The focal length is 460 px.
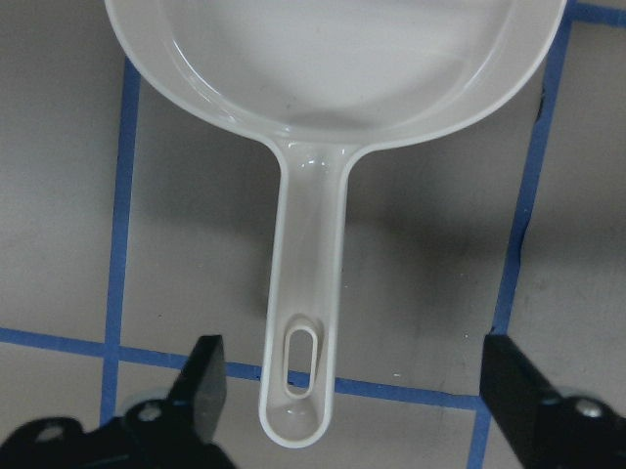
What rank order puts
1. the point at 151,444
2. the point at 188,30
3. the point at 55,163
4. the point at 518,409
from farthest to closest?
the point at 55,163 → the point at 188,30 → the point at 518,409 → the point at 151,444

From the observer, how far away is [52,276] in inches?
11.10

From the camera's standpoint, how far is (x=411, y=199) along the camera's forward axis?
27.0 centimetres

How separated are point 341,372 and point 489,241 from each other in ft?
0.396

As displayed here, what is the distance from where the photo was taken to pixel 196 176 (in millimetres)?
271

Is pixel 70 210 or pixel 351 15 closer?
pixel 351 15

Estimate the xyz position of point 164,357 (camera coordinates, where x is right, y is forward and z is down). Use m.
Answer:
(-0.098, 0.287, 0.078)

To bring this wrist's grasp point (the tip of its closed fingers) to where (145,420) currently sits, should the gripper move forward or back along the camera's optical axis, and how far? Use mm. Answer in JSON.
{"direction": "back", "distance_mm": 64}

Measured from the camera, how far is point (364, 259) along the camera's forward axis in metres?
0.276

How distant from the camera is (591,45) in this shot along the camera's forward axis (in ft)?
0.839

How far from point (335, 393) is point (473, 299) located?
0.104 metres

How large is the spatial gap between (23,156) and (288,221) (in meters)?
0.182

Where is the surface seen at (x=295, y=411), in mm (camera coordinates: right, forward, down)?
(-11, 193, 75)

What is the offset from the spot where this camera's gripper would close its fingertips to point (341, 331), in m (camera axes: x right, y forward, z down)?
(0.001, 0.124, 0.022)

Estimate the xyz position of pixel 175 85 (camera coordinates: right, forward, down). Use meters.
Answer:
(-0.073, 0.231, -0.075)

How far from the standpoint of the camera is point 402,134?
0.249 m

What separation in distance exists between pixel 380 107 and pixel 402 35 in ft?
0.133

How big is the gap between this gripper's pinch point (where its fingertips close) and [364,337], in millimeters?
127

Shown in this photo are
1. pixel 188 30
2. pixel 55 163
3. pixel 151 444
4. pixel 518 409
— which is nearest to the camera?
pixel 151 444

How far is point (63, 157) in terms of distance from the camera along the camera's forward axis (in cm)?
27.1

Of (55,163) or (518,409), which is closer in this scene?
(518,409)

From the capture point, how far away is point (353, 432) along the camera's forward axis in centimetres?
29.2

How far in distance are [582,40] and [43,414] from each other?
0.399m

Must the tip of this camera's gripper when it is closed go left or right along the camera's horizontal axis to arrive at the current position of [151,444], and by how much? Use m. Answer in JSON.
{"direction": "left", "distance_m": 0.044}

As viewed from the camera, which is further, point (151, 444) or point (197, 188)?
point (197, 188)

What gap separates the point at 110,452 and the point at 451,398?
0.237 metres

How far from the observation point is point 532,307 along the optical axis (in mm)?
278
